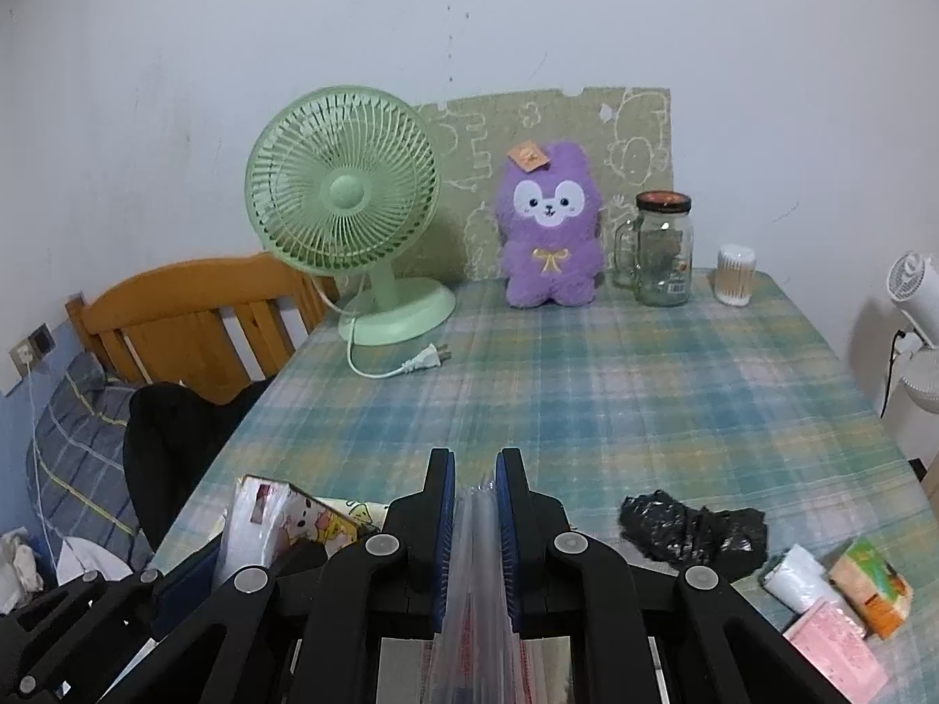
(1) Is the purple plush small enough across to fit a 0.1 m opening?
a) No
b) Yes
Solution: a)
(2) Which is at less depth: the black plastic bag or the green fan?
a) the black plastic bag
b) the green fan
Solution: a)
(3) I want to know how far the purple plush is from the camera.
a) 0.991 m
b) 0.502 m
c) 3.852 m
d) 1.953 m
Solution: b)
